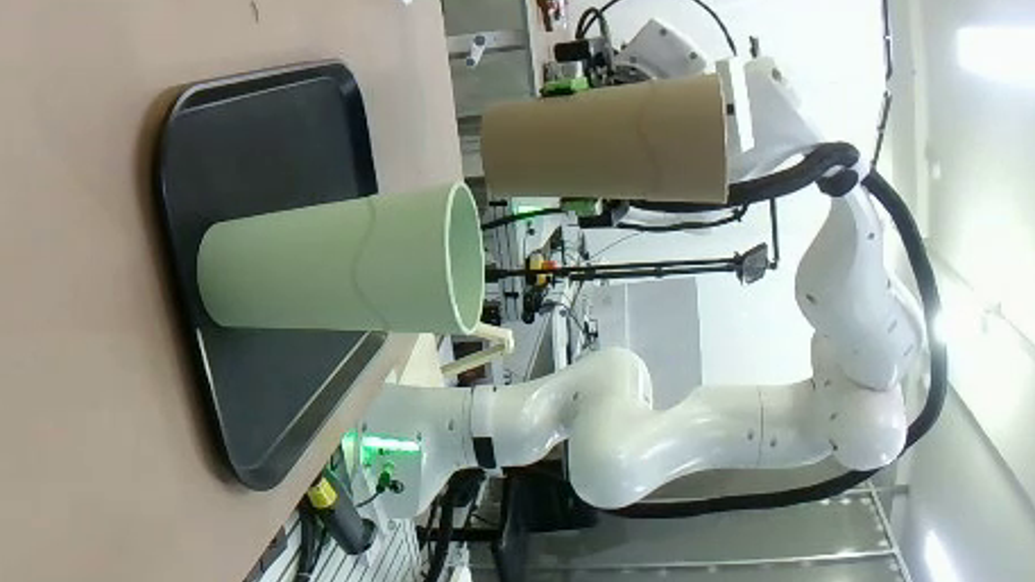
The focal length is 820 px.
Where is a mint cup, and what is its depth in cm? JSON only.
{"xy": [392, 263], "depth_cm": 41.7}
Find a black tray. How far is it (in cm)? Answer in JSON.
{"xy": [263, 143], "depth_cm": 56.1}
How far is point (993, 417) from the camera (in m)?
2.808
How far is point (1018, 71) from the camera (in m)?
2.237
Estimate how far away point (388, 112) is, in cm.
85.2
